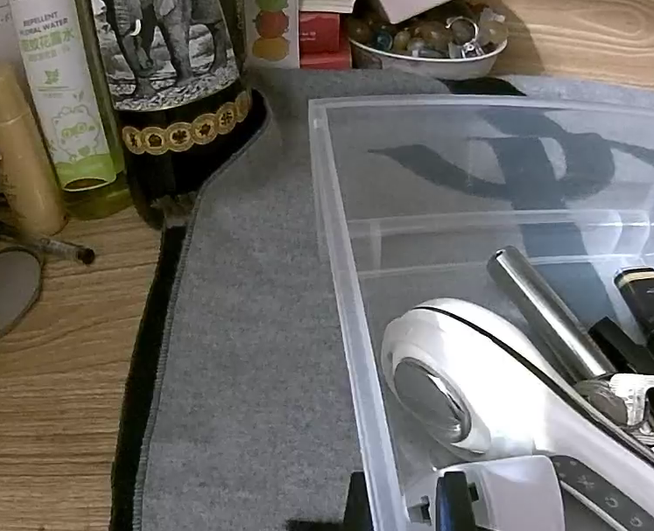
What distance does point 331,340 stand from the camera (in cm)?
20.7

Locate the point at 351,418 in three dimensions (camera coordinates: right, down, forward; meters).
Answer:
(0.008, 0.053, 0.183)

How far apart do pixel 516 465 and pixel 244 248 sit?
0.155m

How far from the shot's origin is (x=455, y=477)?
10.8 centimetres

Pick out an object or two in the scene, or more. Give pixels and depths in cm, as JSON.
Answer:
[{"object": "grey mat", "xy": [247, 331], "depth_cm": 21.2}, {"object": "green spray bottle", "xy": [54, 59], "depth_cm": 22.4}, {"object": "small tan bottle", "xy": [15, 147], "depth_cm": 24.2}, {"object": "dark elephant-label bottle", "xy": [159, 7], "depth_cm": 18.8}, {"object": "metal rod", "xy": [545, 304], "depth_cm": 19.5}]

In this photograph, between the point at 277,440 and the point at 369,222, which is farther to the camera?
the point at 369,222

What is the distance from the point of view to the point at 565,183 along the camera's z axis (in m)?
0.219

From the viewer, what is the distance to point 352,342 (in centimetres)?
11.7

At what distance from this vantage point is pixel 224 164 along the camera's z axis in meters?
0.251

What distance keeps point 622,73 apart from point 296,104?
309mm

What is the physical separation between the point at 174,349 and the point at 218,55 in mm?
123

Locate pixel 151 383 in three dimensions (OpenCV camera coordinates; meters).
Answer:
(-0.071, 0.045, 0.205)

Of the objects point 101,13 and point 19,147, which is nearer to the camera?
point 101,13

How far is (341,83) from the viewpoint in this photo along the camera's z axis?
297mm

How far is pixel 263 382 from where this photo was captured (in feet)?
0.641

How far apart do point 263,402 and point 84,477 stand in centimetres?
7.9

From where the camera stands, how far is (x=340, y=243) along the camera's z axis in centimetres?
13.9

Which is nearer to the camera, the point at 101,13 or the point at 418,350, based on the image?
the point at 418,350
